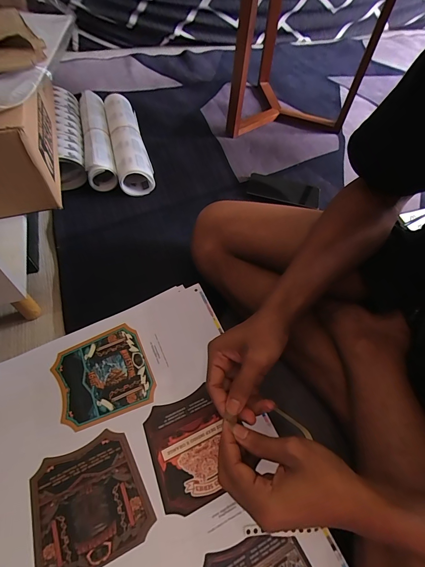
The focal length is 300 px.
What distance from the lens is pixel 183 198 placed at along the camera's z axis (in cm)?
66.8

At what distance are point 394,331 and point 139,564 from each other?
39.6 centimetres

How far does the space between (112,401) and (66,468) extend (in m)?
0.084

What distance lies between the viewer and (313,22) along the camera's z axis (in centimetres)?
121.0

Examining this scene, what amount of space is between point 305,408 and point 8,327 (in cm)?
47.9

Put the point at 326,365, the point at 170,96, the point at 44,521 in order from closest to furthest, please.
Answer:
the point at 44,521, the point at 326,365, the point at 170,96

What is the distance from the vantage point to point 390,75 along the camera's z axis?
110.4 cm

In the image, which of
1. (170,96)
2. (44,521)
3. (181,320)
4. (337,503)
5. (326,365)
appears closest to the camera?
(337,503)

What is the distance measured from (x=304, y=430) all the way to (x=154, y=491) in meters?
0.206

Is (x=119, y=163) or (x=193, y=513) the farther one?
(x=119, y=163)

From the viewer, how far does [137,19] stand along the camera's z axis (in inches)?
43.36

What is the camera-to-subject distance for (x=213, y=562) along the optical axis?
31.1 centimetres

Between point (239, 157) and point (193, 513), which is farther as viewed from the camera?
point (239, 157)

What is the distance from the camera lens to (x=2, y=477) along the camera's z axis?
34.1 cm

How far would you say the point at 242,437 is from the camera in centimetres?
29.1

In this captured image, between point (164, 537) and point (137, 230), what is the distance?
0.492 m

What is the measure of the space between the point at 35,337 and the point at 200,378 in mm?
283

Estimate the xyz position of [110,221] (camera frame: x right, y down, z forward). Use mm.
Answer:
(-211, -128, 624)

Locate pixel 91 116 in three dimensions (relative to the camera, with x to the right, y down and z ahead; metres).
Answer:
(-0.303, -0.416, 0.750)

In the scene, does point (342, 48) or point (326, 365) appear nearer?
point (326, 365)

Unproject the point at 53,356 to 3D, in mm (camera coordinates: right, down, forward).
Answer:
(-222, 102, 420)

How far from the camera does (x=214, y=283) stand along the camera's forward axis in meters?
0.487

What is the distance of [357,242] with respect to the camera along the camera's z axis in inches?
15.00
